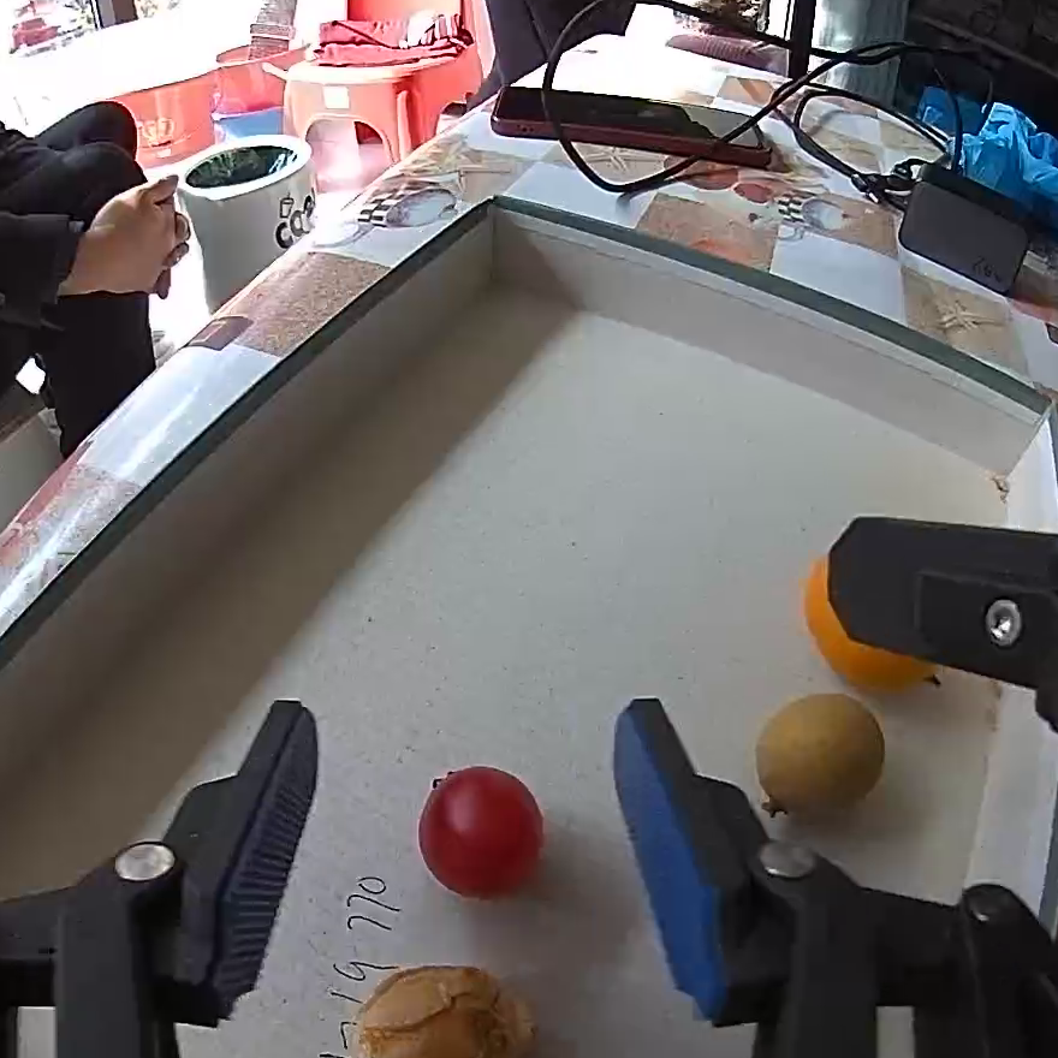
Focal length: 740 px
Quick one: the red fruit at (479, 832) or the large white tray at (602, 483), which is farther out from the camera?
The large white tray lies farther out.
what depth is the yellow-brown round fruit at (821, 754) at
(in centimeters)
12.3 cm from the camera.
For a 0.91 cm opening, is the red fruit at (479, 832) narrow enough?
Nope
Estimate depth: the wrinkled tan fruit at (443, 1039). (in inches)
It's 3.7 in away.
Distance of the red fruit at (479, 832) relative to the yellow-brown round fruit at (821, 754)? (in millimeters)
~65 mm
